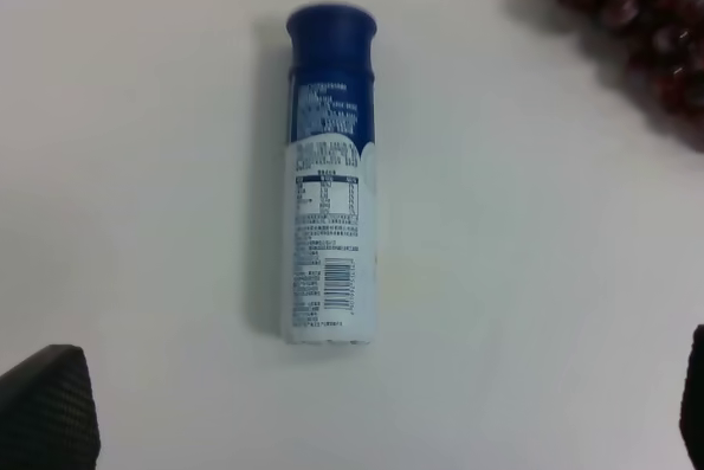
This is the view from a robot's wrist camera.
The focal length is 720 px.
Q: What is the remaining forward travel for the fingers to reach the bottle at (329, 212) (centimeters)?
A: roughly 22.6 cm
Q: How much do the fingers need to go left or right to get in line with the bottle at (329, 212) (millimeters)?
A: 20 mm left
